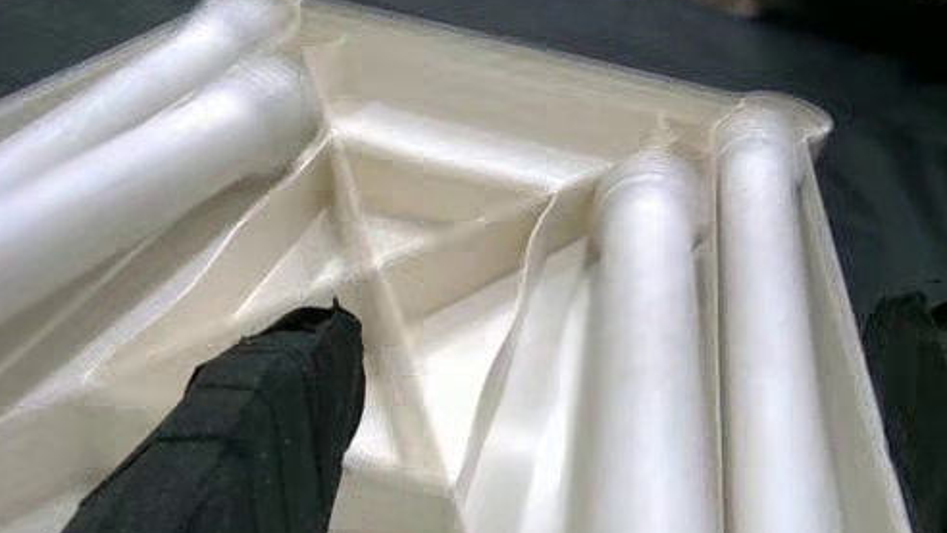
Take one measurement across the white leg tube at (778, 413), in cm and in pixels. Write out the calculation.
Real size: about 2.4 cm
Edges: (722, 419), (818, 409)
Apparent size = sqrt((818 - 722)^2 + (419 - 409)^2) = 97 px
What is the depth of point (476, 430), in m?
0.194
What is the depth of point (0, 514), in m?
0.175
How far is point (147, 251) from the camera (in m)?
0.238
